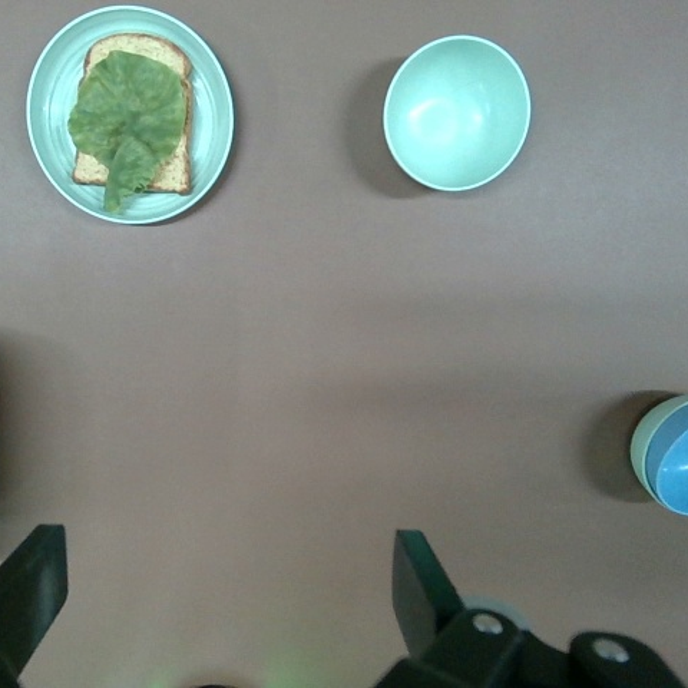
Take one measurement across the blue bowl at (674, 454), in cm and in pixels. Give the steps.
Real size ~ 12.1 cm
Endpoints: (674, 397), (674, 512)
Size in the image = 512 - 397 = 115 px
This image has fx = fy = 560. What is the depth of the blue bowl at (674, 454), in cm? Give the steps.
Distance = focal length * real size / size in the image = 560 * 12.1 / 115 = 58.9 cm
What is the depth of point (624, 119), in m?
0.559
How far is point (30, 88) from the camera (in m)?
0.526
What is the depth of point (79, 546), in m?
0.651
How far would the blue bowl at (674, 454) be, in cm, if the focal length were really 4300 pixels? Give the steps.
Distance = focal length * real size / size in the image = 4300 * 12.1 / 115 = 452.4 cm
